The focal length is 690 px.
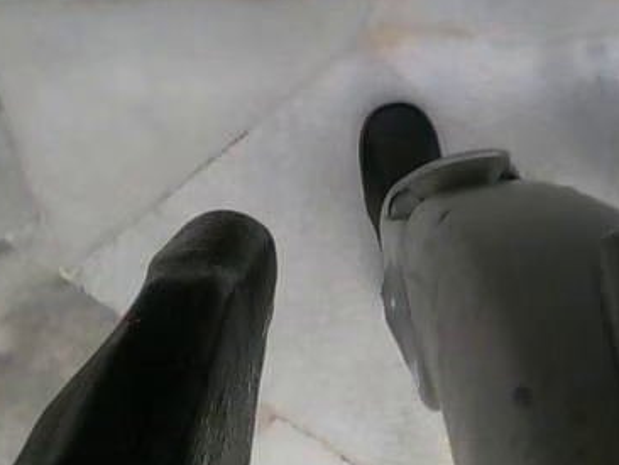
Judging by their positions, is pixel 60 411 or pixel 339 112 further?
pixel 339 112

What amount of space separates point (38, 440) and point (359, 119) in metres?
0.53

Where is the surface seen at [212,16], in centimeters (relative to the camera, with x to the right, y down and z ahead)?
(-7.8, -17.8, 57.1)

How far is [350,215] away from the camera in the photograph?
0.60 m

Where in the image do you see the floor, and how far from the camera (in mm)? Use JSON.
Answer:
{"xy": [98, 61], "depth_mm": 585}

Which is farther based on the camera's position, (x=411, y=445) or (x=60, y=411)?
(x=411, y=445)

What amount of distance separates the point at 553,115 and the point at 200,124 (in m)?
0.30

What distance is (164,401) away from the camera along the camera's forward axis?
0.209ft

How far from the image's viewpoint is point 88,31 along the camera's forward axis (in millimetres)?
581

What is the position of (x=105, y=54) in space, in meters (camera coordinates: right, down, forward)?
(-0.166, -0.147, 0.584)

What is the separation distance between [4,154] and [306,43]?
0.27m

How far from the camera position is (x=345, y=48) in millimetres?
569

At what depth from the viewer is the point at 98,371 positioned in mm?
68

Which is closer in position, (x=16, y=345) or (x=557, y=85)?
(x=557, y=85)

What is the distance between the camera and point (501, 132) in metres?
0.57

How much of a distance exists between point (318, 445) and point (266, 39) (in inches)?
14.23

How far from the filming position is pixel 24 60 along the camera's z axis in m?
0.59

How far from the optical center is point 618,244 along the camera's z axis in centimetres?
9.5
